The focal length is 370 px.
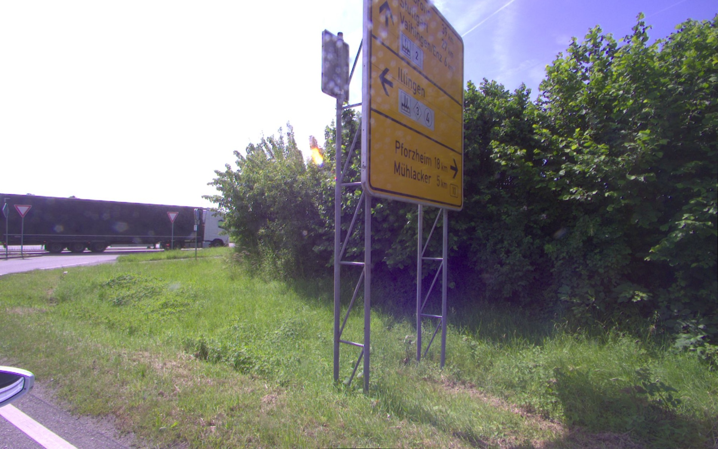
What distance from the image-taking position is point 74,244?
27.9 metres

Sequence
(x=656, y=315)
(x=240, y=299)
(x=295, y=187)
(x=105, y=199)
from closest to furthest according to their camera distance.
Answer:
(x=656, y=315) < (x=240, y=299) < (x=295, y=187) < (x=105, y=199)

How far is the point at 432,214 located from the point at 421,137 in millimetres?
3073

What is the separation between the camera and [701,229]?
4.75m

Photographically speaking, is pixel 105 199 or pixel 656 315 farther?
pixel 105 199

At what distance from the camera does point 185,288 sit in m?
10.0

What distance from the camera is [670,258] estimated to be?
5.33 metres

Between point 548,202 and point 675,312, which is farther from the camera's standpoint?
point 548,202

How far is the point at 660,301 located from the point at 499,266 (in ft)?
8.09

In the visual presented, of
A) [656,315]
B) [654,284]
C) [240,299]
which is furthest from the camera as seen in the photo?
[240,299]

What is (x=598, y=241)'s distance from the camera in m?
6.16

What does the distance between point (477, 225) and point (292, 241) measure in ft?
18.3

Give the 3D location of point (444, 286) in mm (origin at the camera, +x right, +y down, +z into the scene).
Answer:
(1845, 1151, 8020)

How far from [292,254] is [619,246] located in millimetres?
8461

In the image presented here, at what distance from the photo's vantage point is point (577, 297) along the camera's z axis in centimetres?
663

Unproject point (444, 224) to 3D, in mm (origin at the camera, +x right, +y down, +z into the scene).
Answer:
(1663, -128, 7186)

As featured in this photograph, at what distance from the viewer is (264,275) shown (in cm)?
1159

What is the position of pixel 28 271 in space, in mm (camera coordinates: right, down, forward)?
(-13131, 1534, 14557)

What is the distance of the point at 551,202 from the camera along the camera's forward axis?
7.26 metres

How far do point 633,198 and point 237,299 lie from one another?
817 cm

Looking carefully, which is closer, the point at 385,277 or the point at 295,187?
the point at 385,277

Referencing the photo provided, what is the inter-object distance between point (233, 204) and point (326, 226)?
7.92 metres

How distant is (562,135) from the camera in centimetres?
714
